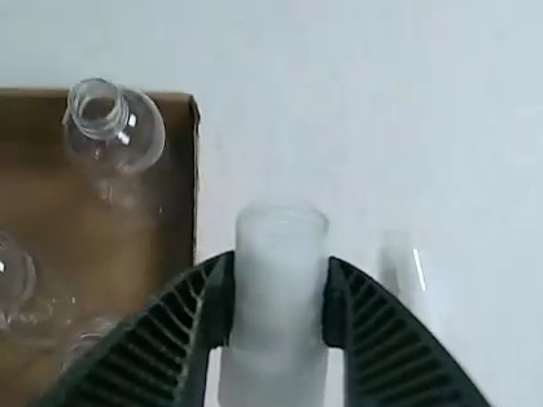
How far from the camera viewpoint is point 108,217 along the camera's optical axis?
328 millimetres

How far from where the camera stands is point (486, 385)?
1.015 feet

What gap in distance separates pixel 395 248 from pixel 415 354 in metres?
0.229

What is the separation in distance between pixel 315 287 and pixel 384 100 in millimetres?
250

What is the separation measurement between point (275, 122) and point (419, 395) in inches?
10.77

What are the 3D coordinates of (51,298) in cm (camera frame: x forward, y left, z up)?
(31.3, 11.5, -5.0)

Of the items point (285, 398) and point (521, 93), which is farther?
point (521, 93)

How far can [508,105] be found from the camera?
36.2 centimetres

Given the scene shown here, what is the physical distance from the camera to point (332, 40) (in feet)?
1.220

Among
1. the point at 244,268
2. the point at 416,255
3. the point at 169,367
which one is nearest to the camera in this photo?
the point at 169,367

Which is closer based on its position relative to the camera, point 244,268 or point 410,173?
point 244,268

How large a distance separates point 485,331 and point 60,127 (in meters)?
0.265

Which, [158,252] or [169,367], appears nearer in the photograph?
[169,367]

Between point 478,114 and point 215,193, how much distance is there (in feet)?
0.559

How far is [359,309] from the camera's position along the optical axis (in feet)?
0.392

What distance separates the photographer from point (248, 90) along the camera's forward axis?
360mm

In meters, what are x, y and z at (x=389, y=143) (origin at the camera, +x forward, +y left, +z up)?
(0.352, -0.072, 0.037)

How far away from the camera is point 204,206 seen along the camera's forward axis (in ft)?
1.102

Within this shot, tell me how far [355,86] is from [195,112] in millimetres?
103

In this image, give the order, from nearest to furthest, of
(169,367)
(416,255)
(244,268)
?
(169,367), (244,268), (416,255)

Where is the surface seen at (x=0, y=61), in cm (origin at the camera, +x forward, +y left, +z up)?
(35.9, 16.1, 8.5)

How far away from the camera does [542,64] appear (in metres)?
0.371

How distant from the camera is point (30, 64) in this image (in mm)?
359
